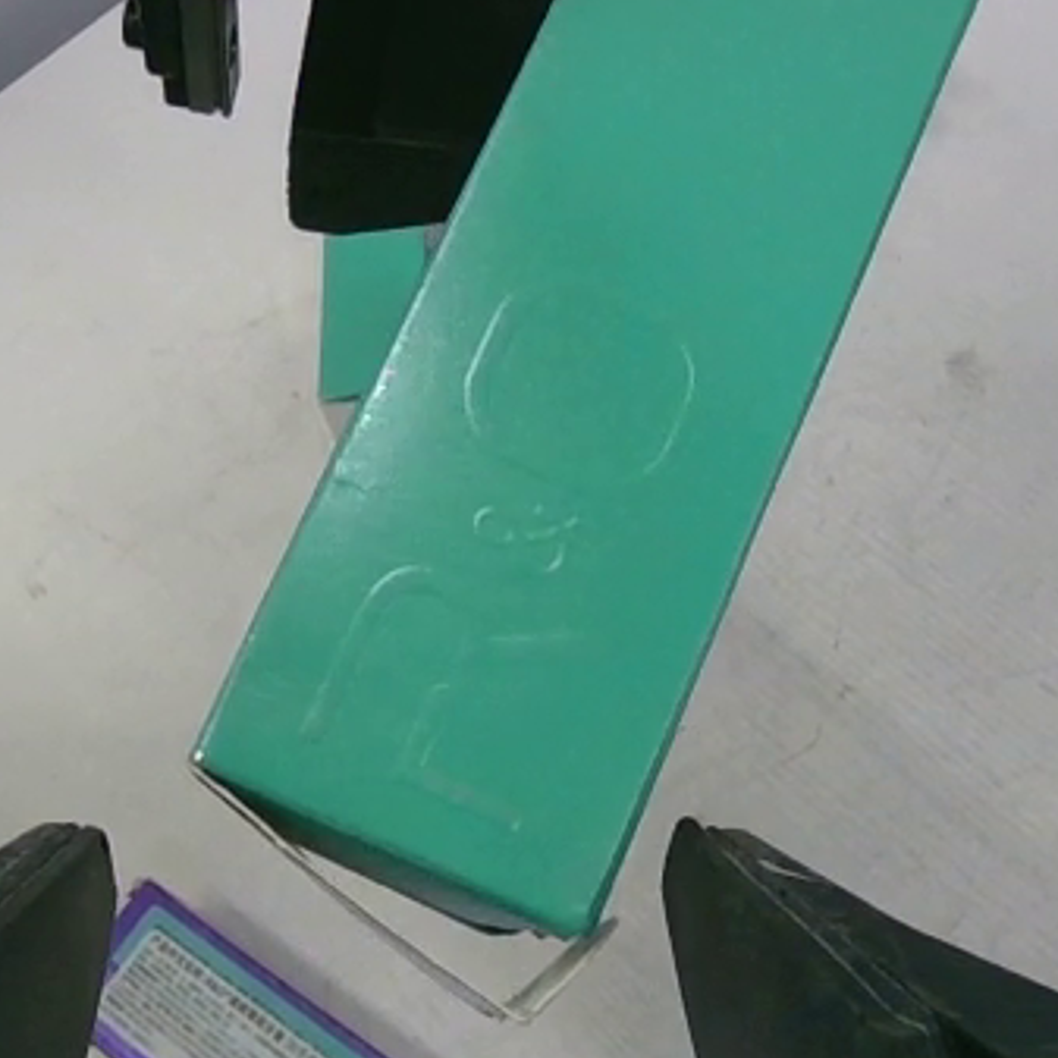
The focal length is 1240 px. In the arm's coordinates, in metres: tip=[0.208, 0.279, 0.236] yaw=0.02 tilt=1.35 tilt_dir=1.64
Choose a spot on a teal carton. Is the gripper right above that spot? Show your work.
Teal carton: pixel (466, 670)
Spot straight below the gripper: (368, 835)
Offset right in the picture ≈ 0.018 m
Offset up in the picture ≈ 0.003 m
Picture right, in the arm's axes = (cos(yaw), sin(yaw)) = (cos(0.02), sin(0.02)) = (1.000, 0.020)
Picture up, in the arm's axes = (-sin(yaw), cos(yaw)) = (-0.020, 1.000)
Move = offset right * picture right + offset up * picture up = 0.018 * (1.000, 0.020) + 0.003 * (-0.020, 1.000) = (0.018, 0.003) m
Goal = tip + move = (0.208, 0.279) + (0.018, 0.003) = (0.226, 0.282) m
Distance to move = sqrt(0.018^2 + 0.003^2) = 0.018 m
Lined up (within 0.02 m)? 0.018 < 0.02, so yes
